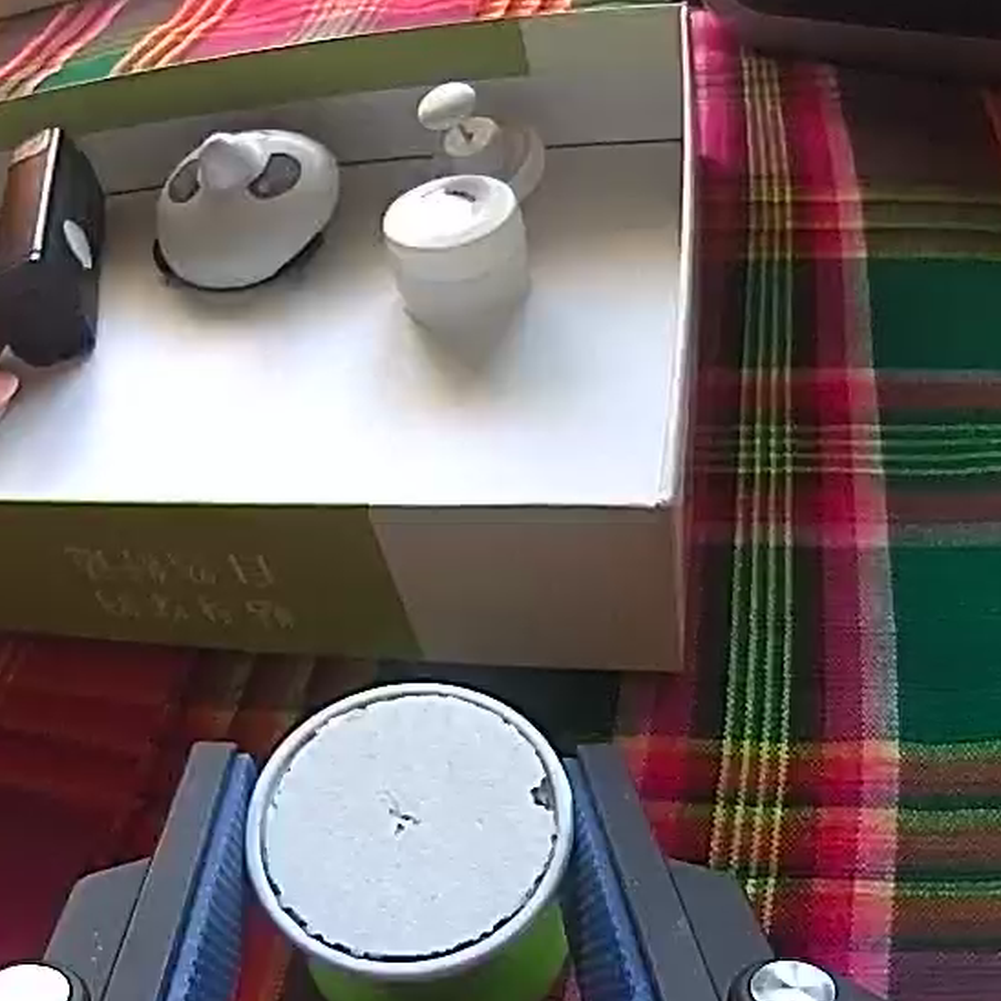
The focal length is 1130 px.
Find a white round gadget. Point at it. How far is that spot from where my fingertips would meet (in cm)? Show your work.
Where the fingertips would meet: pixel (403, 804), depth ≈ 12.9 cm
White round gadget: pixel (457, 229), depth ≈ 20.7 cm
Forward = object depth - fingertip depth = 20.7 - 12.9 = 7.8 cm
Right of the fingertips ≈ 1.1 cm
Down from the fingertips ≈ -8.6 cm
Straight-line distance = √(forward² + right² + down²) = √(7.8² + 1.1² + (-8.6)²) = 11.7 cm
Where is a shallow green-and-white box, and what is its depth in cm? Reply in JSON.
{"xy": [234, 419], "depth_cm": 21.3}
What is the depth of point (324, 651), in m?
0.166
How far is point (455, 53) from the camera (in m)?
0.241
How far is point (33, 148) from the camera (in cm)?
26.3
